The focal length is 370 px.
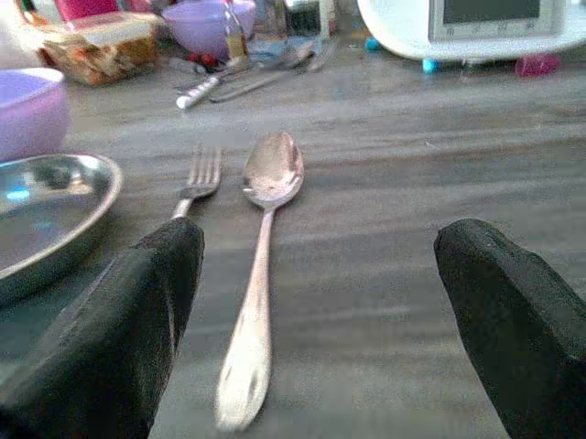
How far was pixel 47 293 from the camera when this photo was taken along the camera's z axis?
0.18m

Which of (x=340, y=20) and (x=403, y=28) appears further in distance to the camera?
(x=340, y=20)

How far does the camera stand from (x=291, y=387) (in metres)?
0.12

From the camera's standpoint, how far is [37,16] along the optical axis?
52.1 centimetres

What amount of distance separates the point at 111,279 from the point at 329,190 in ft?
0.53

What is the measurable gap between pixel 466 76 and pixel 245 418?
0.35 meters

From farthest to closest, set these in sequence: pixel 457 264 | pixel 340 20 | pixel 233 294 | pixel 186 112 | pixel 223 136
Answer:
pixel 340 20, pixel 186 112, pixel 223 136, pixel 233 294, pixel 457 264

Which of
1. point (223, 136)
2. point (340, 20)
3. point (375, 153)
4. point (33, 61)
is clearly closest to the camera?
point (375, 153)

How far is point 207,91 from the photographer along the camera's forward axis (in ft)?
1.32

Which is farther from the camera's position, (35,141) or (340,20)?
(340,20)

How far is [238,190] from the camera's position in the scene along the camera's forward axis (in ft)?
0.73

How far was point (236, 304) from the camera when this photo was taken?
6.08 inches

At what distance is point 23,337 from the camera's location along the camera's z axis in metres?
0.16

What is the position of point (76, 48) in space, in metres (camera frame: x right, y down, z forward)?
(-0.265, -0.209, 0.459)

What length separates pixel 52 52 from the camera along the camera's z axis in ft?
1.52

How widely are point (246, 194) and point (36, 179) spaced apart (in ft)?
0.47

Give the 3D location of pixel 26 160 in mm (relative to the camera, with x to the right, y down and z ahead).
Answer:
(-176, -37, 247)

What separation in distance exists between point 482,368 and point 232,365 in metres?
0.08

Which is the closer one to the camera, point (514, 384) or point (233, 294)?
point (514, 384)

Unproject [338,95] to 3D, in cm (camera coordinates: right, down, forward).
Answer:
(4.6, -11.3, 34.7)

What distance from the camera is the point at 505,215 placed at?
0.18 m

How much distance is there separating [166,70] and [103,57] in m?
0.08

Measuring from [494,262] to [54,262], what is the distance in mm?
189
